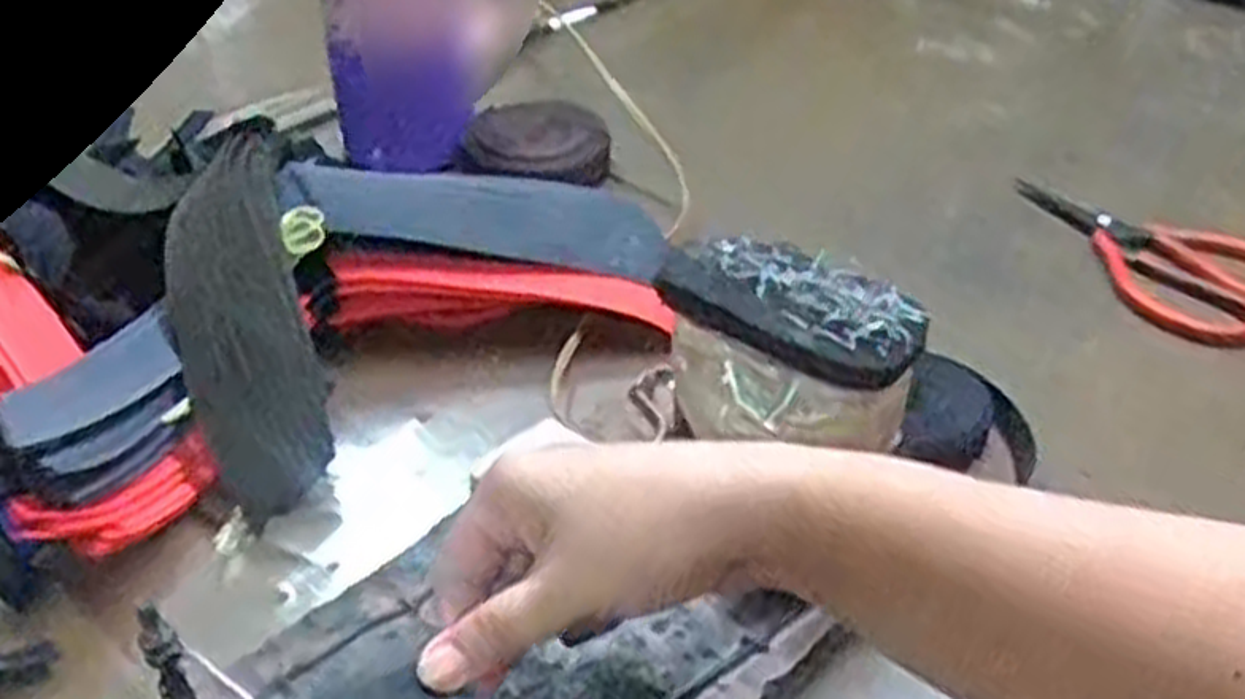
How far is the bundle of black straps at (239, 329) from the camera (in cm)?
55.4
